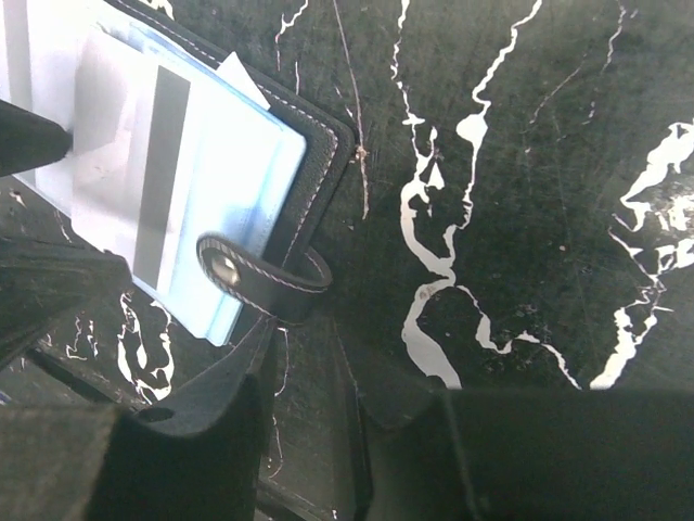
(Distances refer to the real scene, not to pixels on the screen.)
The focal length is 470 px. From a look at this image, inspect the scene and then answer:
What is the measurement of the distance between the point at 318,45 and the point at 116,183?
9.2 cm

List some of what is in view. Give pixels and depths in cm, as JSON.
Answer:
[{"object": "stud", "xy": [225, 265], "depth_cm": 13.7}]

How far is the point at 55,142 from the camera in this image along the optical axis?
16.9 cm

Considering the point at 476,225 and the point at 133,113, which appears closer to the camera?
the point at 476,225

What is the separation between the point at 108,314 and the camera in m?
0.225

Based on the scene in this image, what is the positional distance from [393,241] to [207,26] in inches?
3.32

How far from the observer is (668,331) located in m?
0.117

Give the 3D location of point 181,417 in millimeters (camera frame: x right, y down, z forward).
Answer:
(-24, 23, 67)

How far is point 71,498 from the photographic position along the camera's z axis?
0.104ft

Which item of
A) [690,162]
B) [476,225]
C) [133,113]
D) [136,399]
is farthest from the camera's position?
[136,399]

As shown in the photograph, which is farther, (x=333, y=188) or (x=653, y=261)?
(x=333, y=188)

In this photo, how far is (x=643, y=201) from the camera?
0.109 meters

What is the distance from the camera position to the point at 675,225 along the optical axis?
0.354ft

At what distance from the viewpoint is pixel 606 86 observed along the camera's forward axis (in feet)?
0.338

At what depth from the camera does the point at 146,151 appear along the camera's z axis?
6.07 inches

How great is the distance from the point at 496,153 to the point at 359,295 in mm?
60

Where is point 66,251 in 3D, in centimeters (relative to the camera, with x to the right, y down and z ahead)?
(-7.7, -0.3, 12.3)

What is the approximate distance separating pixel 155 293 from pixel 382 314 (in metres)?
0.093
